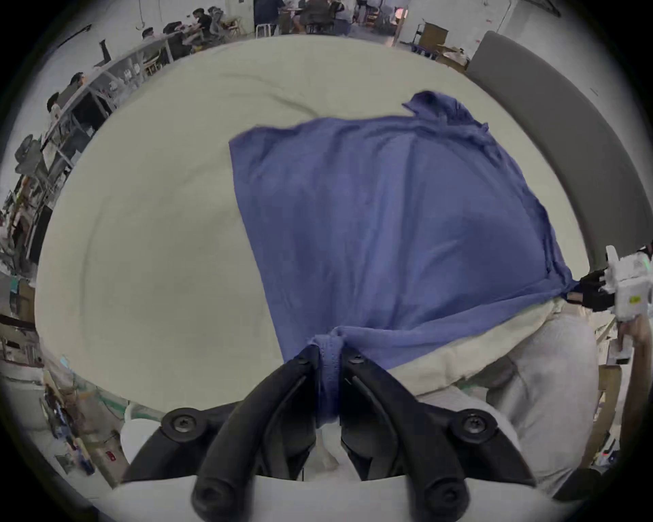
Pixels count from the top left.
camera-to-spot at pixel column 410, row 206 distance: 19.7 centimeters.
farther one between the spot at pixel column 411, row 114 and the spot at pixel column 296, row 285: The spot at pixel column 411, row 114.
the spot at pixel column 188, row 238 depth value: 16.5 centimeters.
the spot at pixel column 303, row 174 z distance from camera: 19.5 centimeters.
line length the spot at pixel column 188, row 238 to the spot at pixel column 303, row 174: 13.9 centimeters.
